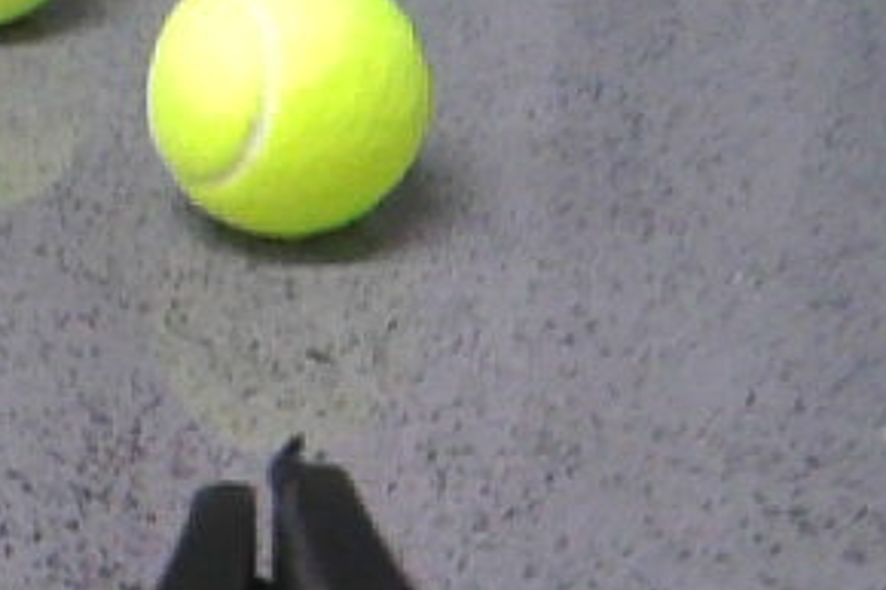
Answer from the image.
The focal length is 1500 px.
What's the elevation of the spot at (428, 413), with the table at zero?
0.0 cm
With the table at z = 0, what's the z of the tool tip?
10.1 cm
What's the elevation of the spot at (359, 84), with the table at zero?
4.5 cm
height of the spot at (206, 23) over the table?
5.5 cm
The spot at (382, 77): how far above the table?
4.6 cm
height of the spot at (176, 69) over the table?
4.4 cm
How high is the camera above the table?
18.3 cm
